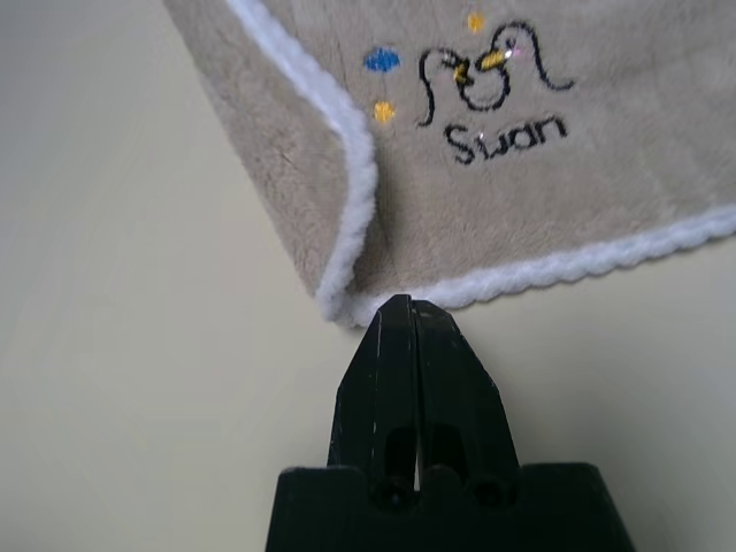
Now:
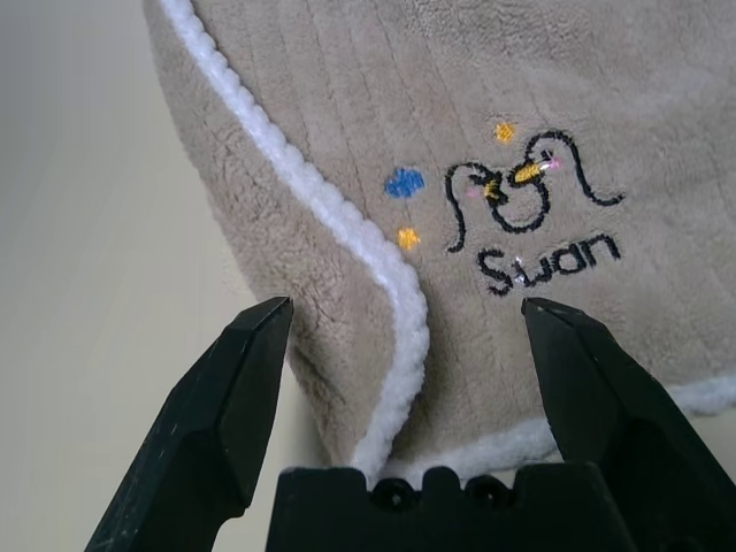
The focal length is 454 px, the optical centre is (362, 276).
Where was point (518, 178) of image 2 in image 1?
[484, 64]
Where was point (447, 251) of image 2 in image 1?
[418, 125]
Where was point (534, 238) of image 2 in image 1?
[494, 117]
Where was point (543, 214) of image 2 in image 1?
[504, 96]
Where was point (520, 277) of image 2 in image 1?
[481, 150]
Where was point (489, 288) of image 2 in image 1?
[454, 157]
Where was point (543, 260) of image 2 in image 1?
[501, 136]
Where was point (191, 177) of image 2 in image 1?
[181, 51]
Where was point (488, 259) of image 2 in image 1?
[454, 132]
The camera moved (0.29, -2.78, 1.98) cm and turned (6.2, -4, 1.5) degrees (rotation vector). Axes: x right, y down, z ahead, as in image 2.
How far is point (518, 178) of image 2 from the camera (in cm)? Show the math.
In image 1: (484, 64)
Lens distortion: small
With the camera's turn undone = (484, 64) rotated by (-6.2, 4, -1.5) degrees = (508, 114)
Disparity in y = 114 - 178 = -64 px
Pixels from centre = 114 - 276 = -162 px
Depth = (focal length × move down - pixels from centre × move ahead) / disparity = (454 × (-2.78) - (-162) × 1.98) / (-64) = (-1262.12 - (-320.76)) / (-64) = -941.36 / (-64) = 14.7 cm
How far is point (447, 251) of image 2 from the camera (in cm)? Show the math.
In image 1: (418, 125)
Lens distortion: small
With the camera's turn undone = (418, 125) rotated by (-6.2, 4, -1.5) degrees = (445, 175)
Disparity in y = 175 - 251 = -76 px
Pixels from centre = 175 - 276 = -101 px
Depth = (focal length × move down - pixels from centre × move ahead) / disparity = (454 × (-2.78) - (-101) × 1.98) / (-76) = (-1262.12 - (-199.98)) / (-76) = -1062.14 / (-76) = 14.0 cm
